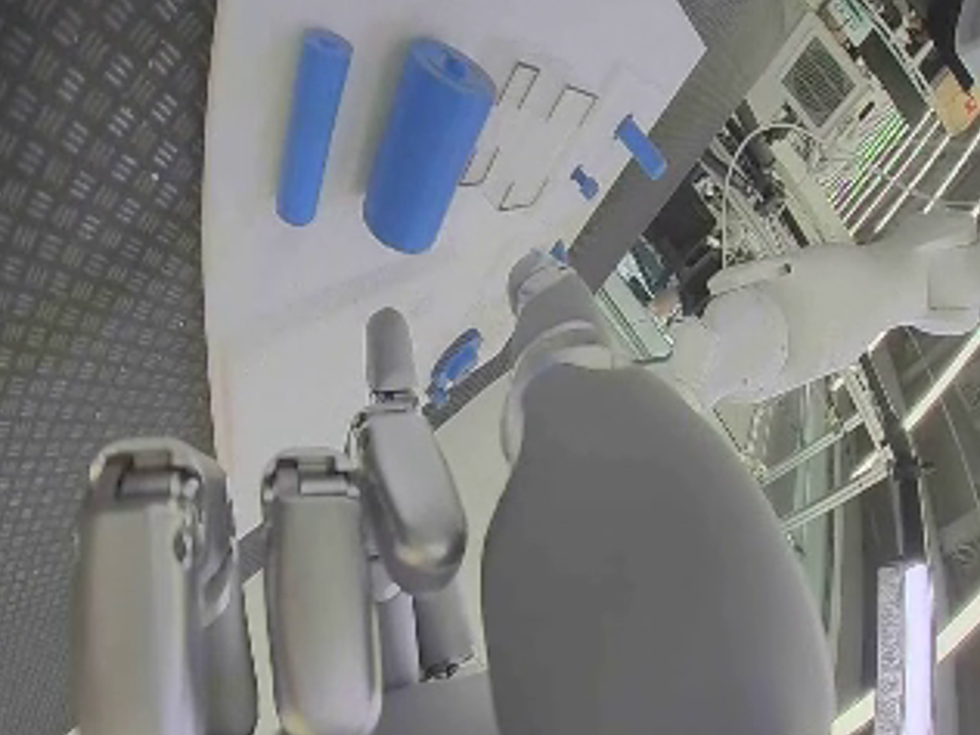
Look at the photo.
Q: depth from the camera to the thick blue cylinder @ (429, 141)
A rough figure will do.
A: 13 cm
